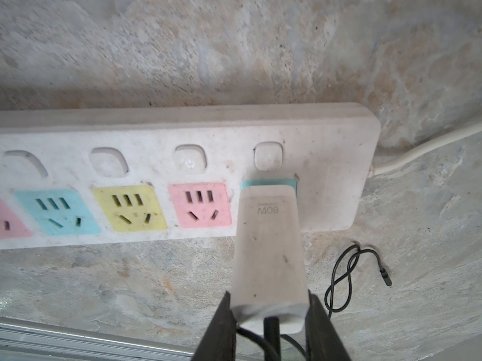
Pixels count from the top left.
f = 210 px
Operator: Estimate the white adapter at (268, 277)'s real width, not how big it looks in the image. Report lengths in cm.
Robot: 3.0
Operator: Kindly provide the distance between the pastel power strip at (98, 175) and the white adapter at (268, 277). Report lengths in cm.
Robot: 10.4
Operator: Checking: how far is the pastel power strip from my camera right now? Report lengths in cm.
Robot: 11.5
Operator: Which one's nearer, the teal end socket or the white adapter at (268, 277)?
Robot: white adapter
